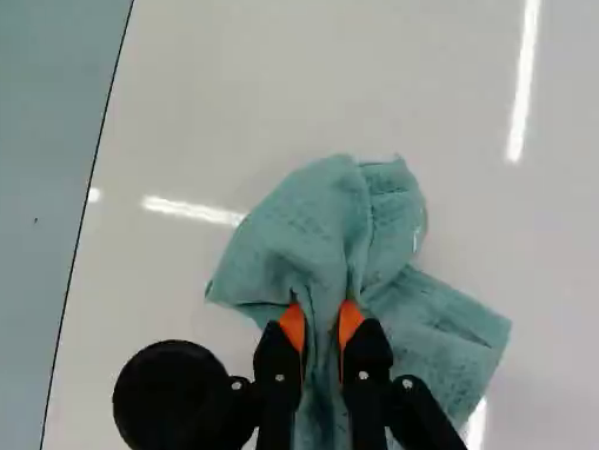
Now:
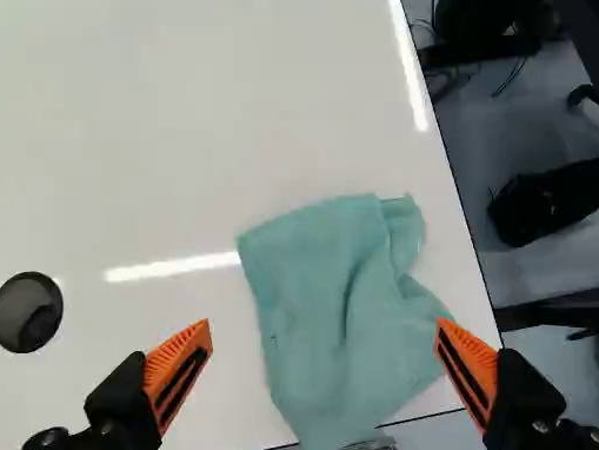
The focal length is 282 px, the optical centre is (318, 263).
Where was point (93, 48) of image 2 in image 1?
[360, 12]
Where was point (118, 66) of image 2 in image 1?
[394, 57]
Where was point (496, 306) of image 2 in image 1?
hidden
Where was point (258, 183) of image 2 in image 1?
[564, 324]
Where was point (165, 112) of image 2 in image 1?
[451, 160]
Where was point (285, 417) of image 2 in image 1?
out of view
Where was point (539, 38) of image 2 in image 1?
out of view
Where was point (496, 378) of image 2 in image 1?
on the gripper
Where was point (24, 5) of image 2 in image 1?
out of view
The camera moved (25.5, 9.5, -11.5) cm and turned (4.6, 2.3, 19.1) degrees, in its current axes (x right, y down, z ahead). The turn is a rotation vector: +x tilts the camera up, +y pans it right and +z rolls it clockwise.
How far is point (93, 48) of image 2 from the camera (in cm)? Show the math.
Same point in image 1: (360, 12)
Lens distortion: too large to triangulate
Depth by eye ≈ 36.0 cm
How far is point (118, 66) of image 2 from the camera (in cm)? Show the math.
Same point in image 1: (394, 57)
Lens distortion: small
Without the rotation = (394, 57) rotated by (-4.6, -2.3, -19.1) degrees = (315, 80)
Disparity in x = 315 - 118 = 197 px
Pixels from centre = 315 - 318 = -3 px
Depth = (focal length · move right - pixels from centre · move ahead) / disparity = (282 · 25.5 - (-3) · (-11.5)) / 197 = (7191 - 34.5) / 197 = 7156.5 / 197 = 36.3 cm
